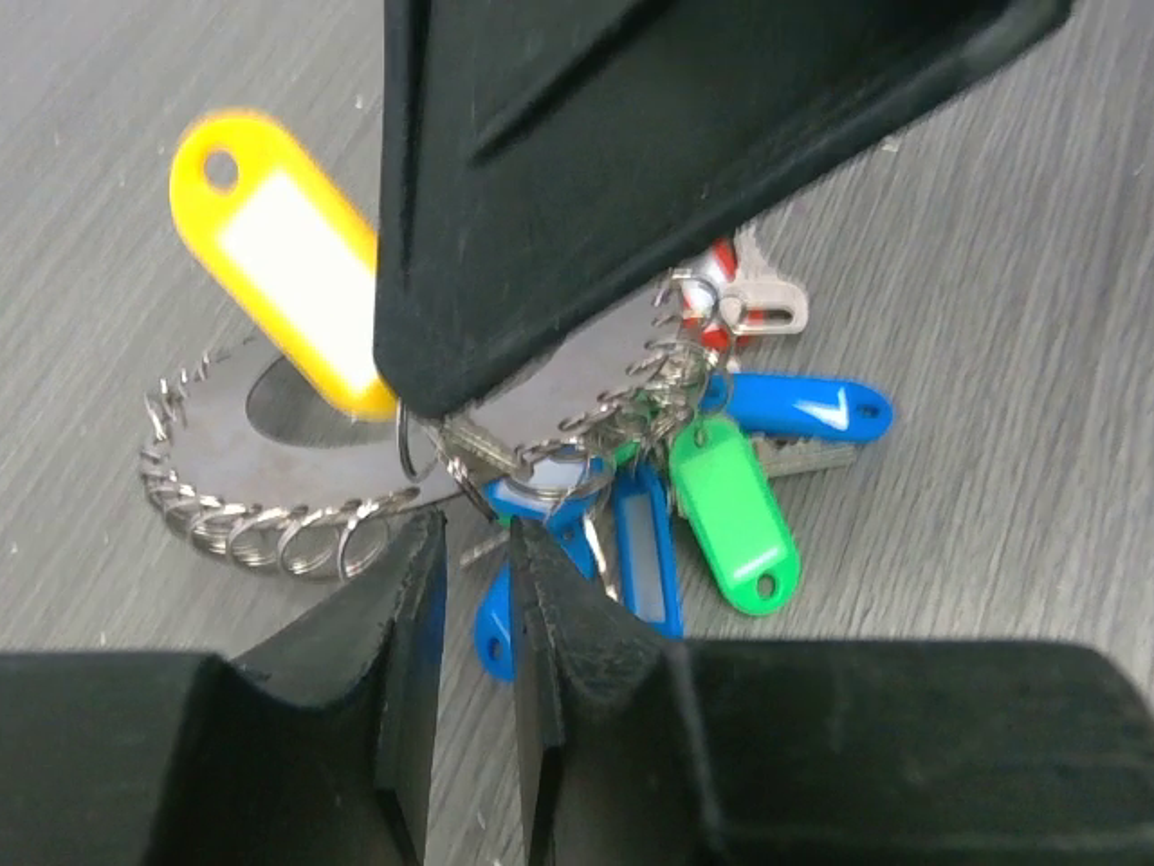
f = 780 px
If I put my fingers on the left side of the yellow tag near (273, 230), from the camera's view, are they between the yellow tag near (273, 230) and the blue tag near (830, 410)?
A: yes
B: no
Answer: B
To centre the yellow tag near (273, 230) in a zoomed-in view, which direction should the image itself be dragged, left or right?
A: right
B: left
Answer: A
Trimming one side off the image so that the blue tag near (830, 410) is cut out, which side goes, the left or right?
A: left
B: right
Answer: B
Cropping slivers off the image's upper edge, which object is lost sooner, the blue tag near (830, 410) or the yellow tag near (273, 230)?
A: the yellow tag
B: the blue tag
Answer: A
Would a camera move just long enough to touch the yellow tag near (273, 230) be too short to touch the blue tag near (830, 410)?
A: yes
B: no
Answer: A
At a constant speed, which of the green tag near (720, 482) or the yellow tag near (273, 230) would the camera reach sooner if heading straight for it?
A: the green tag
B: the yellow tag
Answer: B
